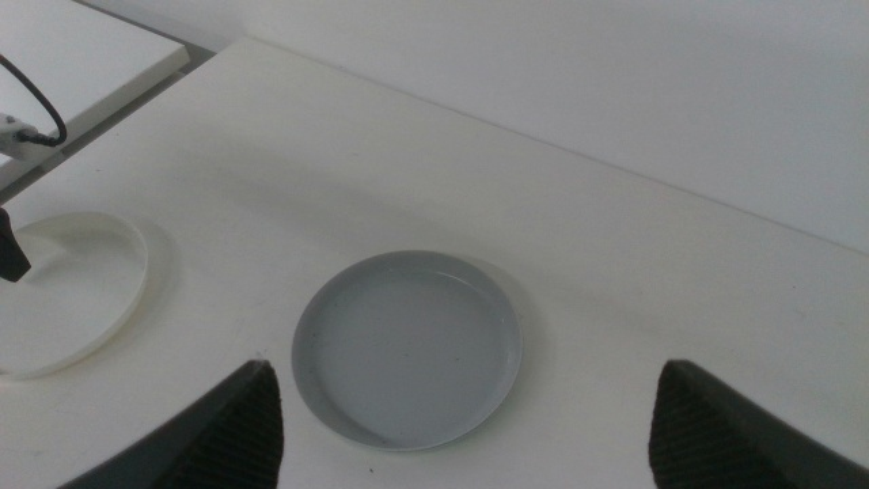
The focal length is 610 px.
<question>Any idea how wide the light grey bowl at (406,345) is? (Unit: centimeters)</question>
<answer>18.9cm</answer>
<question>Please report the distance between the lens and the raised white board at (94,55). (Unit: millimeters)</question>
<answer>831mm</answer>
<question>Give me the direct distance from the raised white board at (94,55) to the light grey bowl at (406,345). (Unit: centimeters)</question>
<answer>63.5cm</answer>
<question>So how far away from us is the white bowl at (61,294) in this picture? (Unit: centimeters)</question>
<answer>57.9cm</answer>
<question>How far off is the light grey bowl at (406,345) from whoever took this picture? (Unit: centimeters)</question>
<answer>51.7cm</answer>
